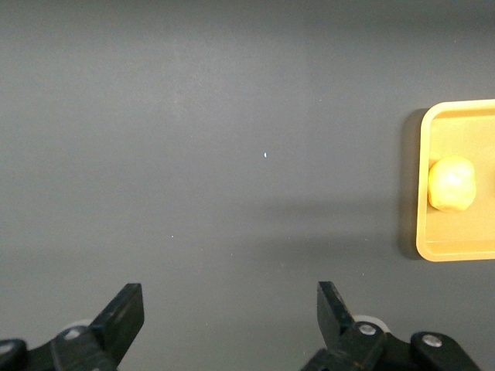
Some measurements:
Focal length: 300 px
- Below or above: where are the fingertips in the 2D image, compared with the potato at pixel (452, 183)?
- below
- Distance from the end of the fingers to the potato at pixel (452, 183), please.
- 0.439 m
